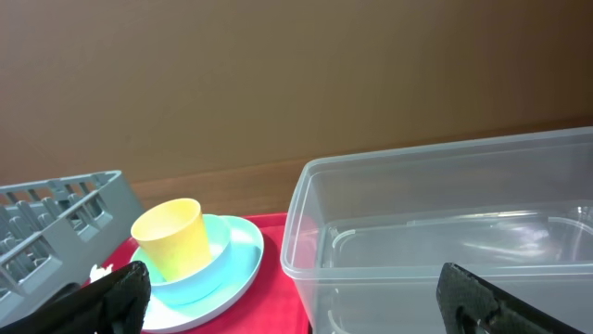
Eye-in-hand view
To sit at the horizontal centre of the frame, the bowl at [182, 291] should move right.
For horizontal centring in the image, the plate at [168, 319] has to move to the right.
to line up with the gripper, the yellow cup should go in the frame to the right.
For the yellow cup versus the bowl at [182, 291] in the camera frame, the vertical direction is up.
